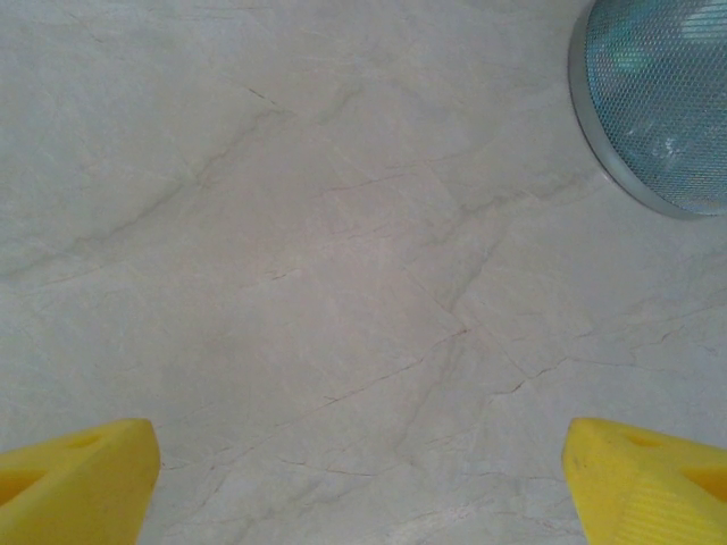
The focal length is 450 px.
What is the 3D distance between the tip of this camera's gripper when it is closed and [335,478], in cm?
18.4

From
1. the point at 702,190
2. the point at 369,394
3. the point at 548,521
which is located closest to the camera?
the point at 369,394

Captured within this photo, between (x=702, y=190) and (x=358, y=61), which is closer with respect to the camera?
(x=358, y=61)

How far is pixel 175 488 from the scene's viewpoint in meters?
0.233

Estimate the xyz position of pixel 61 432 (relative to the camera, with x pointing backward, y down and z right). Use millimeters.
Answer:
(-222, 80, -148)

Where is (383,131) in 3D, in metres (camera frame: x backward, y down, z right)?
(-0.297, -0.095, 0.018)

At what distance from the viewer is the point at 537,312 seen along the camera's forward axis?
0.311 m

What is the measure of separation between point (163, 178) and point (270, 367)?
124mm

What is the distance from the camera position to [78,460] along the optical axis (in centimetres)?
7.1

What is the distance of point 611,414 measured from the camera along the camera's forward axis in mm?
316

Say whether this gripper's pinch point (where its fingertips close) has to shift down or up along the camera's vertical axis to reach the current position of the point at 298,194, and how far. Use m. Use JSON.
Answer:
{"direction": "up", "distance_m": 0.084}

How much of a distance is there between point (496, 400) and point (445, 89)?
21.8 centimetres

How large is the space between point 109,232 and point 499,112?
271 millimetres

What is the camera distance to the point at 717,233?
0.373m

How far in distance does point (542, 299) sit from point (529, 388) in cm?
6.3

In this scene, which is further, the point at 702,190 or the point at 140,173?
the point at 702,190

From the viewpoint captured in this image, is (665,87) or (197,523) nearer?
(197,523)

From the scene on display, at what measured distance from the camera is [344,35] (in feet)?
0.979

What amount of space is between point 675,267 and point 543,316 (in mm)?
137

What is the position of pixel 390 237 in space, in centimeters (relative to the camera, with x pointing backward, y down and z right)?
(-28.7, -2.3, 2.1)

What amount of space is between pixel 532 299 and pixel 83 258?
0.918 ft

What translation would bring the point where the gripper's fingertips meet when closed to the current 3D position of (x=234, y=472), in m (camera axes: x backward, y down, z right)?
(-0.149, 0.073, -0.068)

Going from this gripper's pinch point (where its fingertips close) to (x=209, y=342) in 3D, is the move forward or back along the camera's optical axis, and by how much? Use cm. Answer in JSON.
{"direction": "forward", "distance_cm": 15.5}

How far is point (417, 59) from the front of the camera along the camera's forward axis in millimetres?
312

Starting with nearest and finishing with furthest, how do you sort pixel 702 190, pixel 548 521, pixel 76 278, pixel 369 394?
pixel 76 278 < pixel 369 394 < pixel 548 521 < pixel 702 190

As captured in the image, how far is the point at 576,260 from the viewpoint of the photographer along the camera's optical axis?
12.88 inches

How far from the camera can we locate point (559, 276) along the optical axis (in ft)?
1.052
